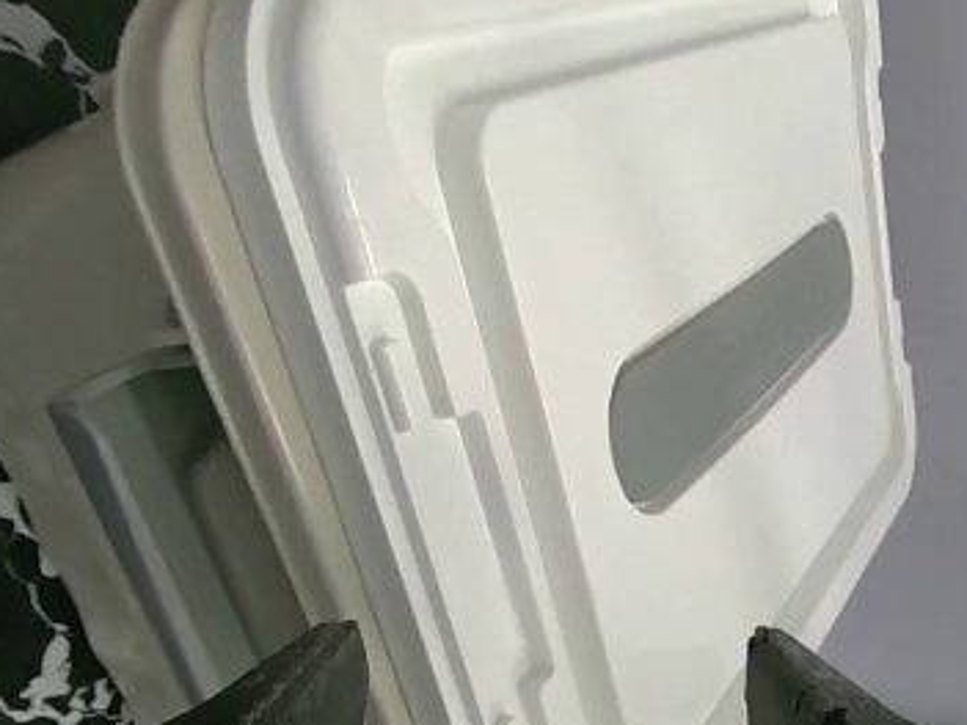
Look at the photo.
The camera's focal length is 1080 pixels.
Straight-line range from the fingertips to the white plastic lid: 7.9 cm.
